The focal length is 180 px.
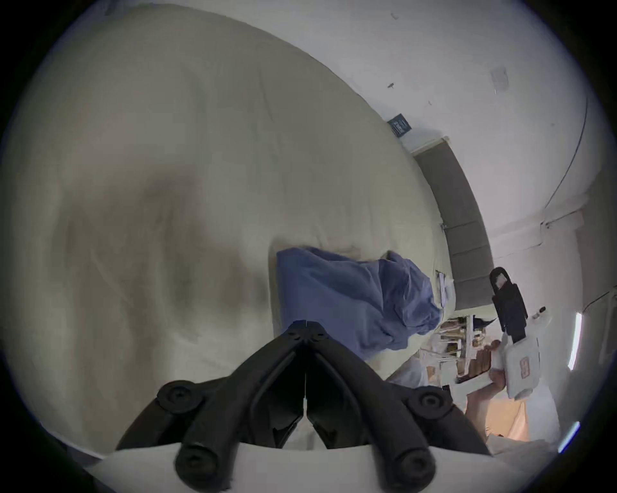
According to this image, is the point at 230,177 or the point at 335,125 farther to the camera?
the point at 335,125

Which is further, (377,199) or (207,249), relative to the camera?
(377,199)

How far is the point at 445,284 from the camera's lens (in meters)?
0.73

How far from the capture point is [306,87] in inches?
12.58

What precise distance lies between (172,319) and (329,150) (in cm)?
31.4

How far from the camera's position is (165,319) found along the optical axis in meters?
0.09

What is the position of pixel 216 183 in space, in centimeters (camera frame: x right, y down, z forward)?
(-8.3, -5.7, 14.3)

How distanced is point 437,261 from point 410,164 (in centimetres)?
56.5

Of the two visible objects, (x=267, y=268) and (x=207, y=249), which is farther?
(x=267, y=268)

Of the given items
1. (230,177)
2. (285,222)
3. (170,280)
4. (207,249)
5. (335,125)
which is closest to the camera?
(170,280)

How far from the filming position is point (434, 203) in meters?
0.92

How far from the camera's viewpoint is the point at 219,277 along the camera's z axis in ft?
0.43

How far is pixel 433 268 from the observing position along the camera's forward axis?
62.1 cm

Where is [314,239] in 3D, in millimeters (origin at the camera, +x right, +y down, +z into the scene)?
(6, -9, 207)

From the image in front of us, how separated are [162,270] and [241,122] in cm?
18.1

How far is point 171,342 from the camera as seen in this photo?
9.2cm

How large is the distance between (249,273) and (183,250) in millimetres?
57

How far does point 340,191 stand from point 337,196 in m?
0.02

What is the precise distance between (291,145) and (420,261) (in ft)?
1.61

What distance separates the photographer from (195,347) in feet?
0.34

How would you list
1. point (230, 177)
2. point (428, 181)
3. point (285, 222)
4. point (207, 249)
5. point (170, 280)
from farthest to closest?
point (428, 181) > point (285, 222) > point (230, 177) > point (207, 249) > point (170, 280)

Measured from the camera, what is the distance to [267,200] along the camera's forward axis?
176 millimetres

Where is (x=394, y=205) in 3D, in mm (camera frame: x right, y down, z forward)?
(217, -107, 428)
